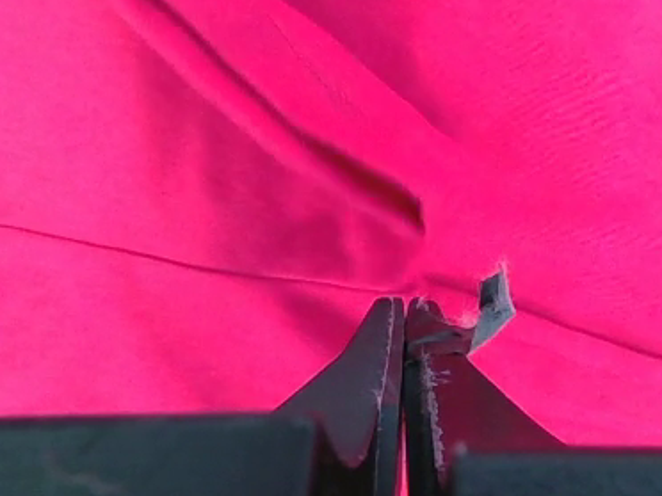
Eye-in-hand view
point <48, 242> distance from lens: 18.6 centimetres
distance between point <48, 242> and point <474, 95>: 11.3 centimetres
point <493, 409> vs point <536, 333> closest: point <493, 409>
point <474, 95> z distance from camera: 16.6 centimetres
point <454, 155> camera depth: 16.9 centimetres
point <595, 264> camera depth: 17.0 centimetres
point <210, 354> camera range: 18.4 centimetres
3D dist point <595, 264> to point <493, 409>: 9.5 centimetres
